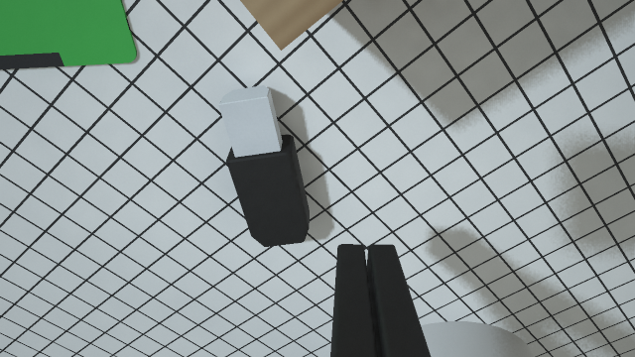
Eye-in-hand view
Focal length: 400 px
the plug distance along gripper axis: 0.031 meters.
L/R of the plug w.r.t. gripper: Left.
the point at (239, 57) horizontal side vs hand: Left.
the point at (191, 223) sideways distance from gripper: 0.057 meters left.
measured fingertip distance to the point at (49, 238): 0.123 meters.
camera depth of the point at (239, 57): 0.111 meters.
